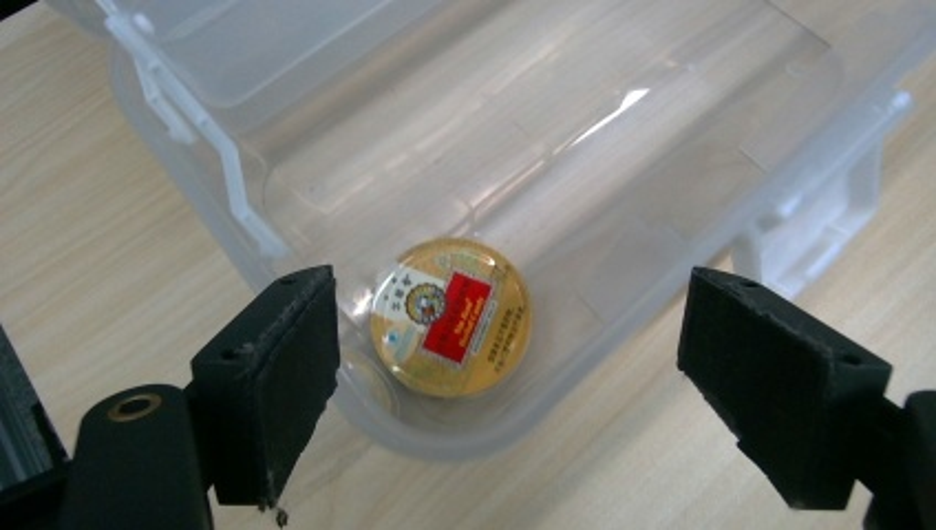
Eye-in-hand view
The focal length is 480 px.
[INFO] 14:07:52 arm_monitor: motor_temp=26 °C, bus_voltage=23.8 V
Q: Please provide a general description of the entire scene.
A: A clear plastic container stands on a surface with a light wood grain, and a round gold tin with a red label lies in one corner of it. Two black gripper fingers extend into view from the lower left and lower right.
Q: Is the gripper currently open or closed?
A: The gripper is open.
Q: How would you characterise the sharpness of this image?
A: Slightly soft and blurry.
Q: 6.1 in of clearance, enough for the gold tin seen at (449, 319)? Reply YES or NO.
A: YES.
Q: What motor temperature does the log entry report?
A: The log entry reports a motor temperature of 26 °C.
